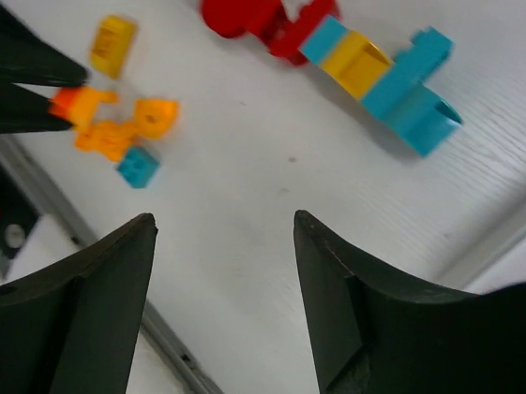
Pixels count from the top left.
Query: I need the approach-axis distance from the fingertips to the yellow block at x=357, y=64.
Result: 12.7 cm.
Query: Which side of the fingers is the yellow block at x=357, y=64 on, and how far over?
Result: Right: 8.4 cm.
